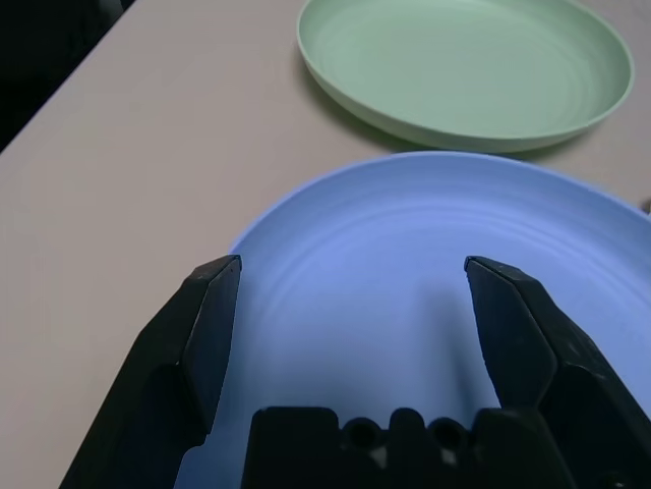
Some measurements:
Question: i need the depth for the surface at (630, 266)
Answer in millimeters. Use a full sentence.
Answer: In camera coordinates, the surface at (630, 266) has a depth of 154 mm.

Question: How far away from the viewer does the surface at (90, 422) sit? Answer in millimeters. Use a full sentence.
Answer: From the lens, the surface at (90, 422) is about 126 mm away.

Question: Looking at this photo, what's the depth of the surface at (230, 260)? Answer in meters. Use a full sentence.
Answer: Along the camera's viewing axis, the surface at (230, 260) is 0.120 m out.

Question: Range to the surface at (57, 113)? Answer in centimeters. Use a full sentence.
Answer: From where the picture was taken, the surface at (57, 113) is about 21.8 cm away.

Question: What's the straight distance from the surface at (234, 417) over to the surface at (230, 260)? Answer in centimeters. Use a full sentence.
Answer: The actual distance between the surface at (234, 417) and the surface at (230, 260) is close to 5.0 cm.

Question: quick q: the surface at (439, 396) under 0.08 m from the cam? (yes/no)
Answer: No.

